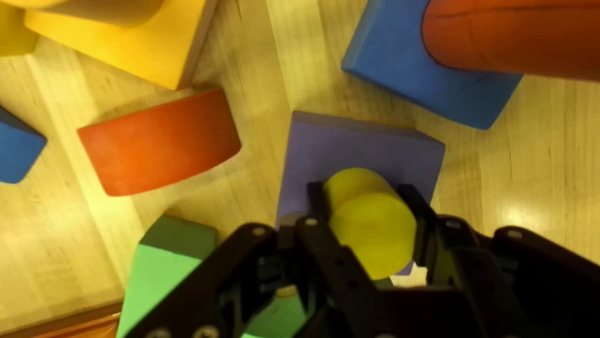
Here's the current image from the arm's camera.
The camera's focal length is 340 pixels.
### Assess if the red cylinder at <511, 40> is at a larger distance from the camera than the blue block at <417, 82>.
1: No
2: Yes
1

### I need to know: is the purple block at <360, 145> nearer the camera than the yellow cylinder at <374, 233> is?
1: No
2: Yes
1

### What's the depth of point <534, 123> in this frame?
1: 502 mm
2: 205 mm
3: 321 mm
2

### Depth of point <165, 166> from the viewer?
1: 164 mm
2: 239 mm
1

### How far does point <261, 218> lie from the point of view of this shot?
1: 697 mm
2: 217 mm
3: 389 mm
4: 1249 mm
2

